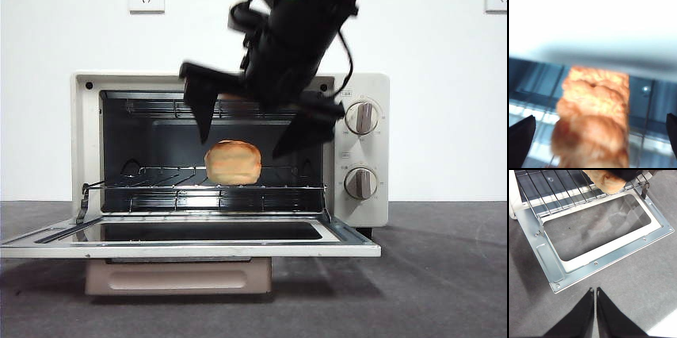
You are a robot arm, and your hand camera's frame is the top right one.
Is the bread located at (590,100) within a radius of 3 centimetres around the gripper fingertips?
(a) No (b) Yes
(b)
